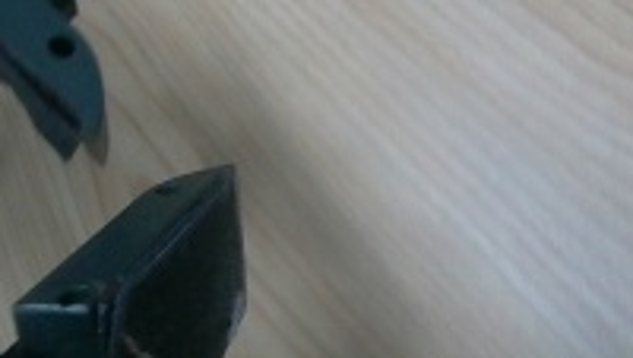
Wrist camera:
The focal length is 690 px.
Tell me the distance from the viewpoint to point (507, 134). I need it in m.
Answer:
roughly 0.157 meters
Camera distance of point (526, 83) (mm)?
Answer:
roughly 165 millimeters
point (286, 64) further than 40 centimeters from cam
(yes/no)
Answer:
no
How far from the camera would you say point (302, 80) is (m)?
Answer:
roughly 0.182 meters
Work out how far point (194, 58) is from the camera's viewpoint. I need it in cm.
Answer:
roughly 19.7 centimeters
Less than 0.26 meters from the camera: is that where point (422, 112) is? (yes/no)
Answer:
yes
